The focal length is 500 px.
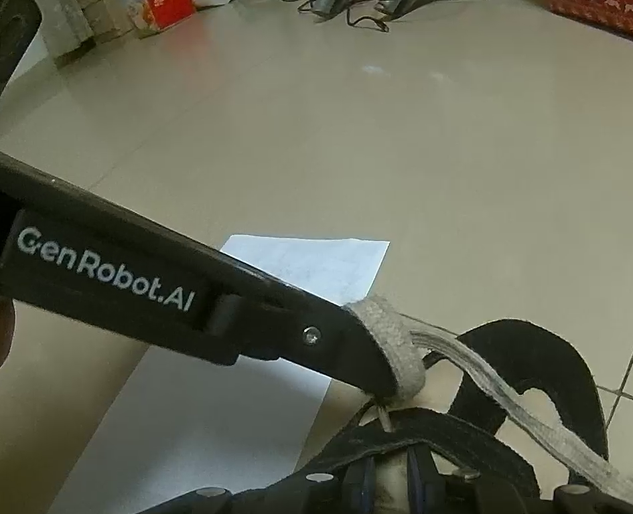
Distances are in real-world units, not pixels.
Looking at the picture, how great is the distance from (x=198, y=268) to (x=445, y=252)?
228 mm

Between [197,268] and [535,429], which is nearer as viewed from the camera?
[197,268]

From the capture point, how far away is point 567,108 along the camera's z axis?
38.2 cm

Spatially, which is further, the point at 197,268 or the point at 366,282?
the point at 366,282

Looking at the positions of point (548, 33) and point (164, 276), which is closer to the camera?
point (164, 276)

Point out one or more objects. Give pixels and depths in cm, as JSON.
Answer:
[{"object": "shoelace", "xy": [530, 416], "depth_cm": 14.9}]

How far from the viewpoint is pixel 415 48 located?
58.4 centimetres

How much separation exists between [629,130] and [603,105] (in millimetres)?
50

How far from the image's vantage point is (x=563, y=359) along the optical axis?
0.171 metres

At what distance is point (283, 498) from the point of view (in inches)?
3.17

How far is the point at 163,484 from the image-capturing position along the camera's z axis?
23.4 centimetres

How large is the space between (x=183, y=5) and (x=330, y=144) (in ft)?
4.487

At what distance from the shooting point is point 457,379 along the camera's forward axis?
19.5 cm

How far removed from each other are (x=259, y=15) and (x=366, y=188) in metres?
0.879

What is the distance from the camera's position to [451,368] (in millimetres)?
199

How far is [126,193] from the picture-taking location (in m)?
0.522

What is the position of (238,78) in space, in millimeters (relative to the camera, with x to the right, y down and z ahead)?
(-119, -265, 700)

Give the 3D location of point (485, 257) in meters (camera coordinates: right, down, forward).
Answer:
(0.098, -0.001, 0.280)
